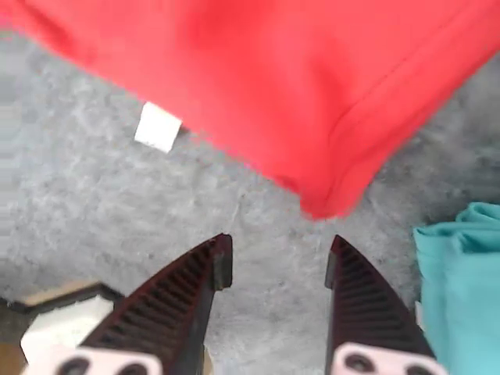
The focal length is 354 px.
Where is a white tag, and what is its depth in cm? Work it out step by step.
Location: (158, 127)
Endpoints: (140, 120), (177, 136)
Size in the image = √((177 − 140)² + (136 − 120)²) = 40 px
Real size ≈ 1.6 cm
Distance from the camera = focal length × real size / size in the image = 354 × 1.6 / 40 = 14.2 cm
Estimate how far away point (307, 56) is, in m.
0.129
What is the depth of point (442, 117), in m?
0.140
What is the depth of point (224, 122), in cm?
14.3
